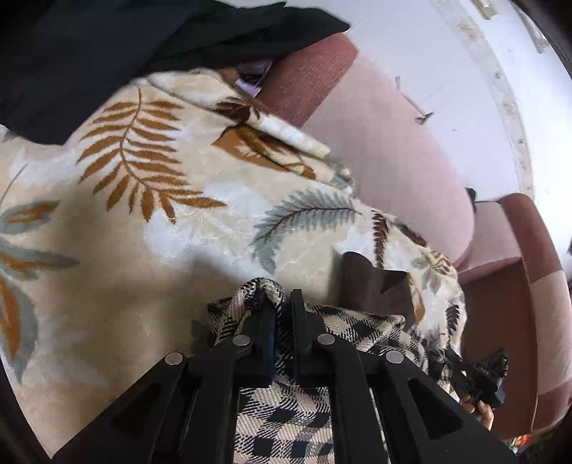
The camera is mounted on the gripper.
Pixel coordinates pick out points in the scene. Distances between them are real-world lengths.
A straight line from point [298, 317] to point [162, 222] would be 5.0 inches long.
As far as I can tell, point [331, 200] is 13.0 inches from the camera.
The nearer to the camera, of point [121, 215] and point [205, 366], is point [205, 366].
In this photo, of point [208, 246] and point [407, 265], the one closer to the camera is point [208, 246].
